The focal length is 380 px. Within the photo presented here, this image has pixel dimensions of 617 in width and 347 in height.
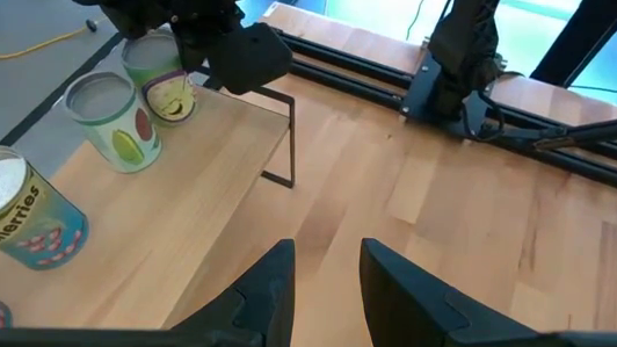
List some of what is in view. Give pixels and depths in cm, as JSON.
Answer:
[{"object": "shelf", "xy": [252, 115], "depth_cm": 44.0}]

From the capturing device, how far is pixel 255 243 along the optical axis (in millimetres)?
509

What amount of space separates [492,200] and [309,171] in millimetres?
271

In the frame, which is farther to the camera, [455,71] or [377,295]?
[455,71]

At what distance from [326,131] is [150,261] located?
0.364 metres

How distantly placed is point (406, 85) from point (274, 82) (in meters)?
0.231

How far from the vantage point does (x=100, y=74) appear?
353 mm

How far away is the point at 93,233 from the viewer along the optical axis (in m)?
0.351

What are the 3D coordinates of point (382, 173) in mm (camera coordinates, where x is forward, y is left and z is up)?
(578, -111, 0)

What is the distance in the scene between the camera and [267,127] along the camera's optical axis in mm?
432

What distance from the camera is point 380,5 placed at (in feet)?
7.316

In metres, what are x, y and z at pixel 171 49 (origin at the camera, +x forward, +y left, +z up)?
(0.378, 0.140, 0.126)

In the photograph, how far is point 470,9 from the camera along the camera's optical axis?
46.3 centimetres

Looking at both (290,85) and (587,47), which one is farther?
(587,47)

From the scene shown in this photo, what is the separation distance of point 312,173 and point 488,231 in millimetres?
261

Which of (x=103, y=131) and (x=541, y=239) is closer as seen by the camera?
(x=103, y=131)

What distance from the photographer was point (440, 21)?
20.22 inches

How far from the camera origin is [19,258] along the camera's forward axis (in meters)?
0.304
